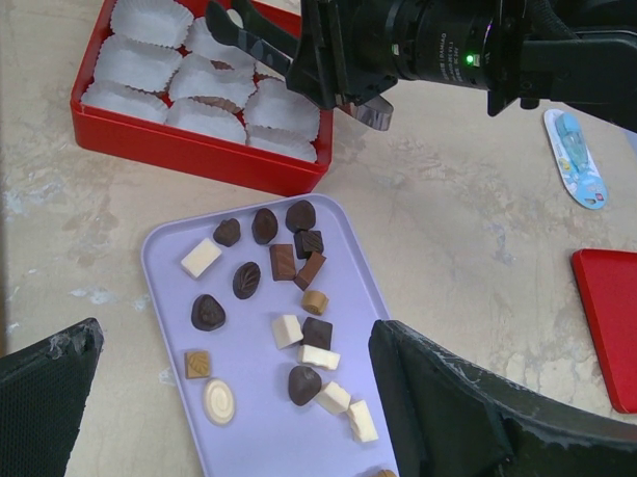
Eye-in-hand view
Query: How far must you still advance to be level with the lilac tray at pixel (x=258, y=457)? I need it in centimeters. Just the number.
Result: 4.5
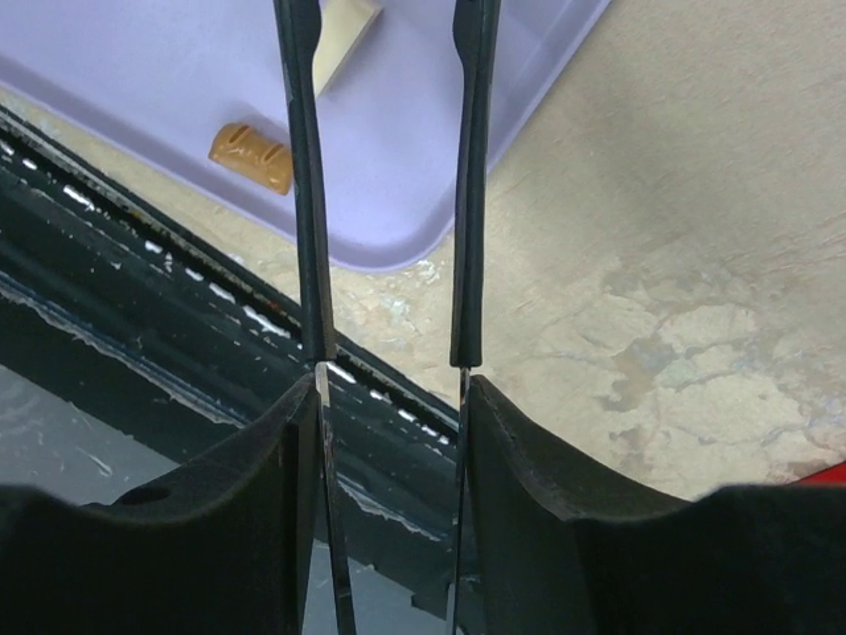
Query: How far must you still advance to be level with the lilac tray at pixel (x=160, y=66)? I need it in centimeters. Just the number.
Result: 12.7
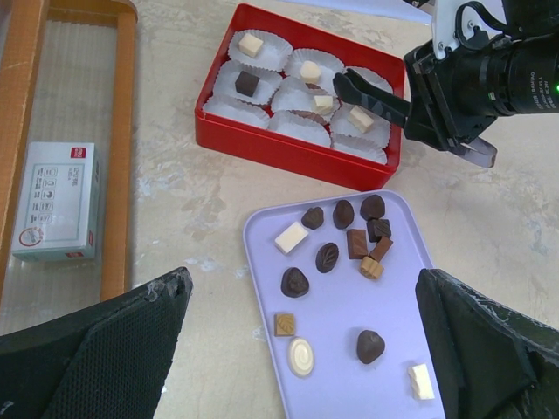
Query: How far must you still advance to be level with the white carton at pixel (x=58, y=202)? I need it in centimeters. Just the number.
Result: 15.3
